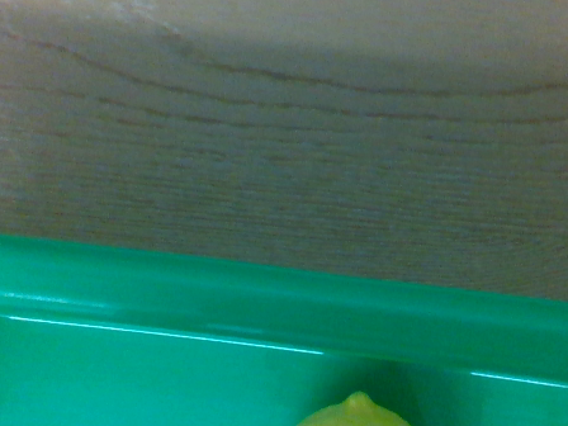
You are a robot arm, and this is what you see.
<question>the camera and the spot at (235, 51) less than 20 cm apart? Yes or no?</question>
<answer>No</answer>
